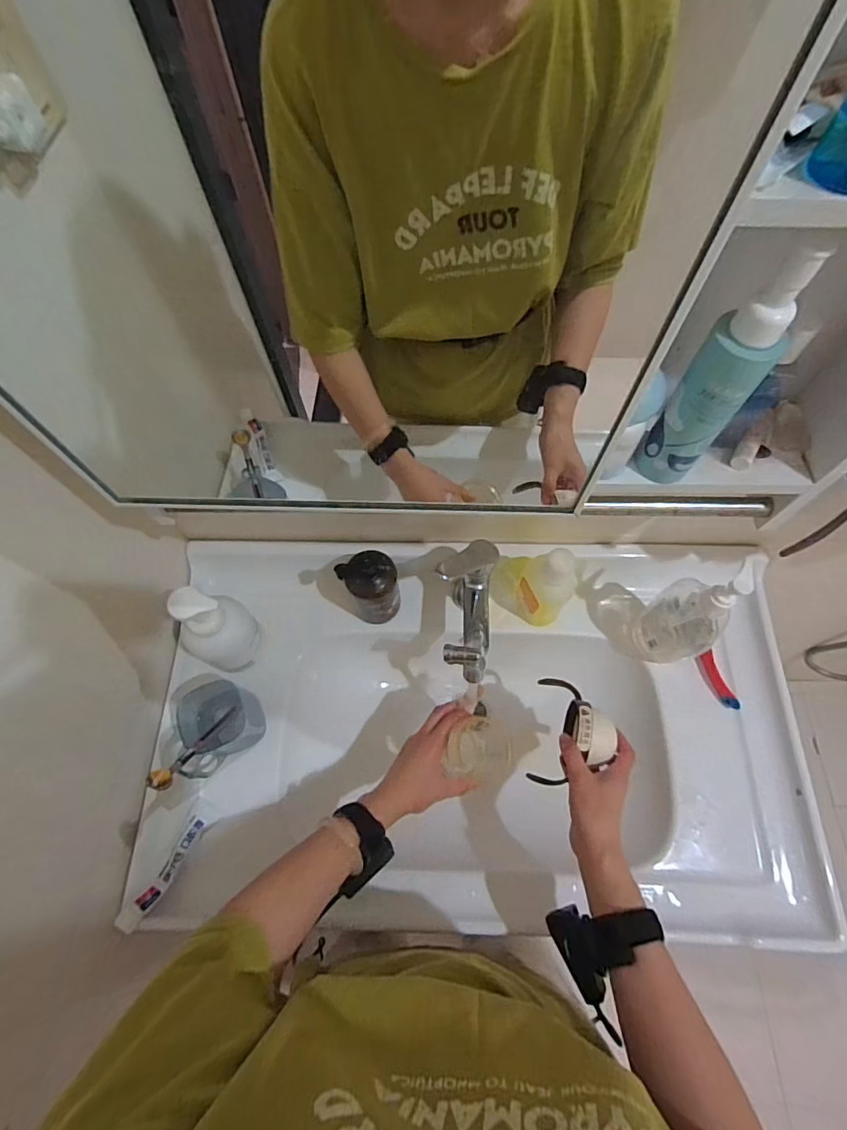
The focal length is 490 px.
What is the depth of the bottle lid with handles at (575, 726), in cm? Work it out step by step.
Edge pixels: (553, 678), (553, 787)
True size: about 12.7 cm
Apparent size = 787 - 678 = 109 px
Distance from the camera = focal length * true size / apparent size = 490 * 12.7 / 109 = 57.1 cm
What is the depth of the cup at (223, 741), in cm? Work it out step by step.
Edge pixels: (210, 680), (210, 775)
True size: about 11.4 cm
Apparent size = 775 - 680 = 95 px
Distance from the camera = focal length * true size / apparent size = 490 * 11.4 / 95 = 58.8 cm
